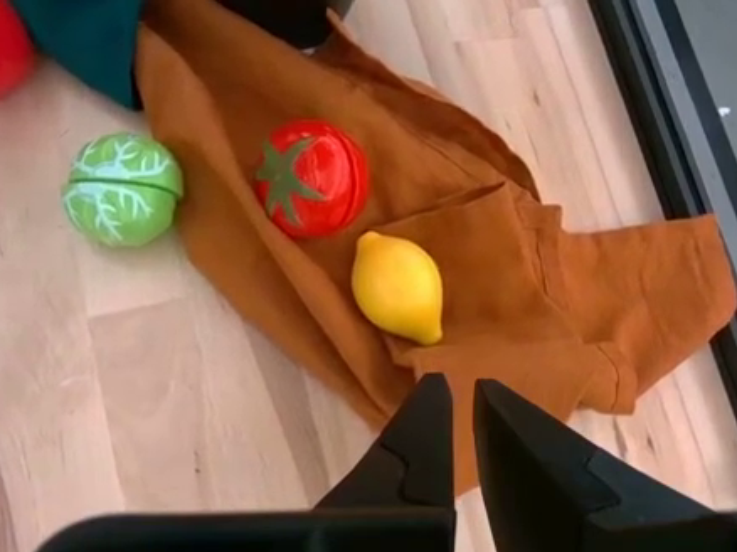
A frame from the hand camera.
Q1. Euclidean distance to the gripper's fingertips: which is larger, that of the orange cloth @ (581,310) or that of the tomato @ (312,184)? Name the object.
A. the orange cloth
B. the tomato
A1. A

Q2. Moving the orange cloth @ (581,310) toward the yellow lemon: is that a move to the left or to the right in this view?
A. left
B. right
A2. A

Q3. In image coordinates, must the yellow lemon move up or down to reach the tomato @ (312,184)?
A. up
B. down
A3. A

Q4. If the gripper travels 38cm the way it's pointing, do its fingertips stop short of the point level with the yellow lemon?
A. Yes
B. No
A4. B

